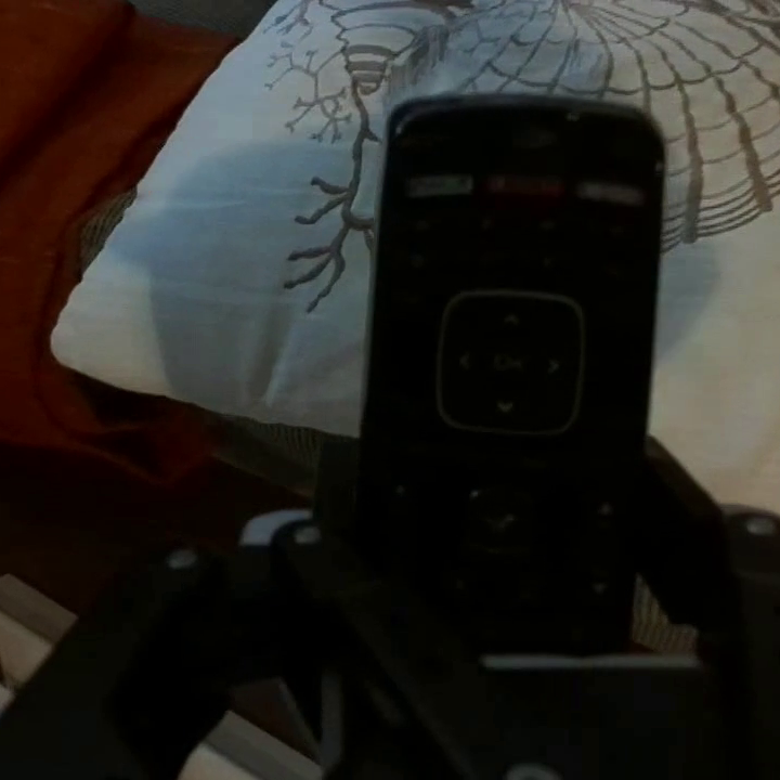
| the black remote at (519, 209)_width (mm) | 52 |
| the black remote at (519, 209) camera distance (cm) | 15 |
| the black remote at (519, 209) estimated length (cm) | 10 |
